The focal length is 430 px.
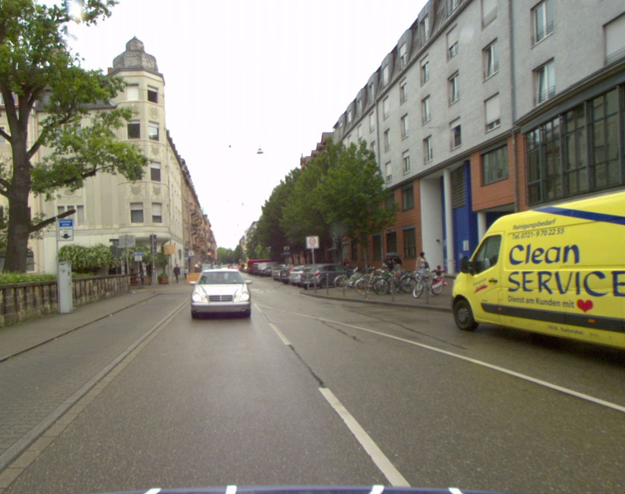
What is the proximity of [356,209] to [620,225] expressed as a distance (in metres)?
29.8

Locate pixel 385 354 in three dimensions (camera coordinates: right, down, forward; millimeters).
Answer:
(1220, 1941, 8108)

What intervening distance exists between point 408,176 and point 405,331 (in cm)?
2616

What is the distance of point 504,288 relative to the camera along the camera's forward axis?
28.9 ft

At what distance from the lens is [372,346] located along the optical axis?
8.86 metres

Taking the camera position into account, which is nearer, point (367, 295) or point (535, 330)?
point (535, 330)

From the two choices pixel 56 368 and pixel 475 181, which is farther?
pixel 475 181

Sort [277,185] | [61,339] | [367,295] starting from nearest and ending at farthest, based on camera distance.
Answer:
[61,339]
[367,295]
[277,185]

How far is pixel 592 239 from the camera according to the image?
7.08 m

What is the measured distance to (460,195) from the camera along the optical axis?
30.5 metres

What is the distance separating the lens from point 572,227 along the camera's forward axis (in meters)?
7.46

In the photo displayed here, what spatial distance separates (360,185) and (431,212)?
555 centimetres

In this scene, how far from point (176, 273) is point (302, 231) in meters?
14.8

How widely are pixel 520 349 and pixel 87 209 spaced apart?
117 feet

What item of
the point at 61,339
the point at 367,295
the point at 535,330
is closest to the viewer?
the point at 535,330

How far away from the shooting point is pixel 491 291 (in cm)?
917

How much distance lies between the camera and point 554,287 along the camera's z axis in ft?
25.0

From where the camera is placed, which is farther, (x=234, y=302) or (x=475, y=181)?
(x=475, y=181)

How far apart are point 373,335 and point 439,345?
1.53 metres

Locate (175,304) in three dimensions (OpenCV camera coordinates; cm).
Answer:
(-594, 244, 1765)

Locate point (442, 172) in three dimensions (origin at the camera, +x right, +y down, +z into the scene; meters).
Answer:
(8.21, -4.89, 31.41)

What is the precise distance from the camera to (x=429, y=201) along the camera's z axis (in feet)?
111

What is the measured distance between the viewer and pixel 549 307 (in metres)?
7.68
